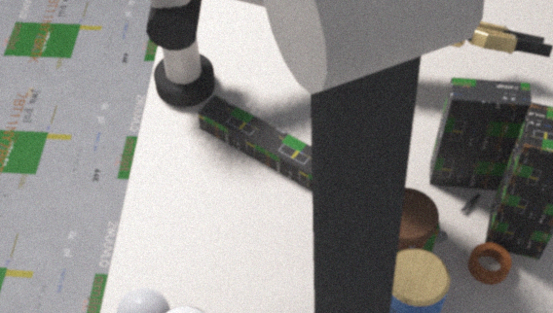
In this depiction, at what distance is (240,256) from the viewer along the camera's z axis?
3.428ft

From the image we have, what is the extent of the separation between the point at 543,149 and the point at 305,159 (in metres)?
0.329

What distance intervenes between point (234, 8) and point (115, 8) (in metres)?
1.045

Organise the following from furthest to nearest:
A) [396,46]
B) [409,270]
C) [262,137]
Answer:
[262,137]
[409,270]
[396,46]

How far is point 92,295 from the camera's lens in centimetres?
172.5

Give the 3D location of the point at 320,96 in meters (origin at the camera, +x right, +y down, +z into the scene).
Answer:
(0.024, -0.032, 0.433)

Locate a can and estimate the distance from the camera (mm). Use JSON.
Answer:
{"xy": [417, 295], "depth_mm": 887}

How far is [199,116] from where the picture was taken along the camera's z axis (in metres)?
1.152

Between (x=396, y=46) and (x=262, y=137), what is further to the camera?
(x=262, y=137)

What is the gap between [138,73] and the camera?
6.984ft

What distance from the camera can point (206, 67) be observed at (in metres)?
1.204

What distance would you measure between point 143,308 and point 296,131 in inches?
14.83

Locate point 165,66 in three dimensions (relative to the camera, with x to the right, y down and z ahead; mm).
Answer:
(-166, -134, 1177)

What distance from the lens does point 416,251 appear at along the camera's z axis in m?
0.922

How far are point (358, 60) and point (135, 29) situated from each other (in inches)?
76.01

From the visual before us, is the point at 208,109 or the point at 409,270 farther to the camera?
the point at 208,109

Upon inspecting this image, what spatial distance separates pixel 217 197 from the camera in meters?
1.102

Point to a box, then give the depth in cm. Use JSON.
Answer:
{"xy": [258, 139], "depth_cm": 111.4}

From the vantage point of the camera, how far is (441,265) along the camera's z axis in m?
0.910
